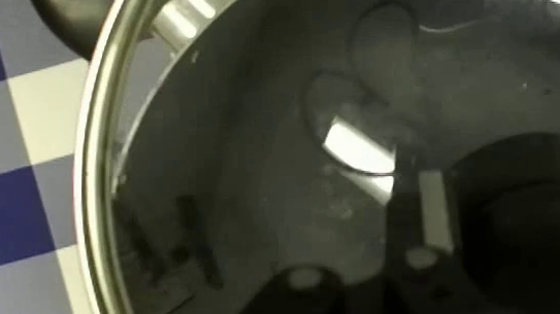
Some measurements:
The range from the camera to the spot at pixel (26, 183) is 15.6 in.
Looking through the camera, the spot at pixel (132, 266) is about 8.6 in away.
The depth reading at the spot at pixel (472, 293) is 4.4 in.
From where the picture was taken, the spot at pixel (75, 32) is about 10.9 in away.
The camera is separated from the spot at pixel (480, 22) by 7.8 in.
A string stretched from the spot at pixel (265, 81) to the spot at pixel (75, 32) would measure 3.8 in.
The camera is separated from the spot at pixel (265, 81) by 8.3 in.
